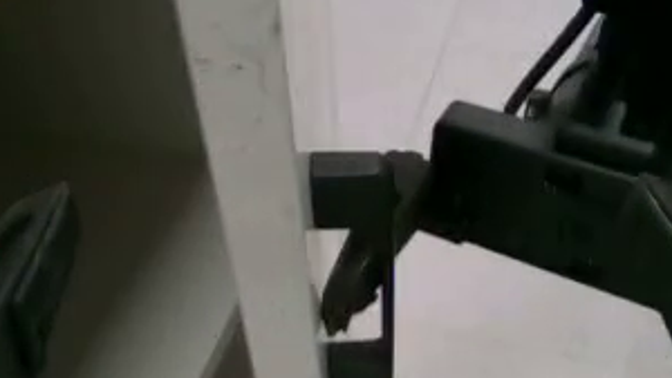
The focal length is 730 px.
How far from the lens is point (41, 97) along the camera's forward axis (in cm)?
60.8

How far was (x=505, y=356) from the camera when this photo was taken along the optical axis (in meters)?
0.921

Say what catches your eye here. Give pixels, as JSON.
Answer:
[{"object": "handle", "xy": [352, 273]}]

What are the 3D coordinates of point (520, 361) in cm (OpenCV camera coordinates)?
(22.9, 21.6, 91.6)

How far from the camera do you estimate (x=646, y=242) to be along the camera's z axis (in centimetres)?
12.6

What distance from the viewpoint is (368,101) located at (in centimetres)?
131.9

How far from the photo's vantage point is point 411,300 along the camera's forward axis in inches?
38.29

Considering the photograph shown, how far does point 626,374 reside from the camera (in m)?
0.902

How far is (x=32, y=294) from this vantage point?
10.7cm

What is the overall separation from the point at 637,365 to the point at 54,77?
74.8 cm

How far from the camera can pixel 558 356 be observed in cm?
92.2

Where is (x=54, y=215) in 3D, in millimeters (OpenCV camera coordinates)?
(-47, 5, 121)
